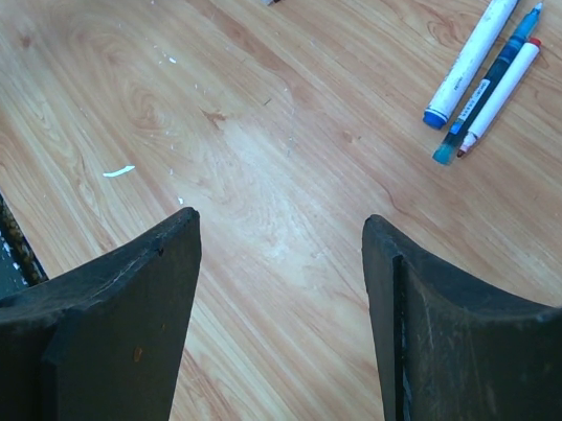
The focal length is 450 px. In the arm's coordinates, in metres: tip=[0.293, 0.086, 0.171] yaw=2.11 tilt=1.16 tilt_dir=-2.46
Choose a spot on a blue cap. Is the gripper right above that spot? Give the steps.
Blue cap: at (433, 118)
Going straight down, the gripper lands at: (366, 254)
Gap right in the image ≈ 0.048 m
Gap up in the image ≈ 0.083 m
Image right, in the arm's axes = (cos(yaw), sin(yaw)) = (cos(2.11), sin(2.11)) = (-0.513, 0.858)
Image up, in the arm's axes = (-sin(yaw), cos(yaw)) = (-0.858, -0.513)
Move = gap right · image right + gap up · image up = 0.048 · (-0.513, 0.858) + 0.083 · (-0.858, -0.513) = (-0.096, -0.001) m
New position = tip + move = (0.293, 0.086) + (-0.096, -0.001) = (0.197, 0.085) m
Distance to move = √((-0.096)² + (-0.001)²) = 0.096 m
Lined up (within 0.02 m)? 0.096 ≥ 0.02, so no
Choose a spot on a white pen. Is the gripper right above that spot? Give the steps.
White pen: at (529, 52)
Going straight down, the gripper lands at: (366, 254)
Gap right in the image ≈ 0.109 m
Gap up in the image ≈ 0.119 m
Image right, in the arm's axes = (cos(yaw), sin(yaw)) = (cos(2.11), sin(2.11)) = (-0.513, 0.858)
Image up, in the arm's axes = (-sin(yaw), cos(yaw)) = (-0.858, -0.513)
Move = gap right · image right + gap up · image up = 0.109 · (-0.513, 0.858) + 0.119 · (-0.858, -0.513) = (-0.158, 0.032) m
New position = tip + move = (0.293, 0.086) + (-0.158, 0.032) = (0.135, 0.118) m
Distance to move = √((-0.158)² + 0.032²) = 0.161 m
Lined up (within 0.02 m)? 0.161 ≥ 0.02, so no
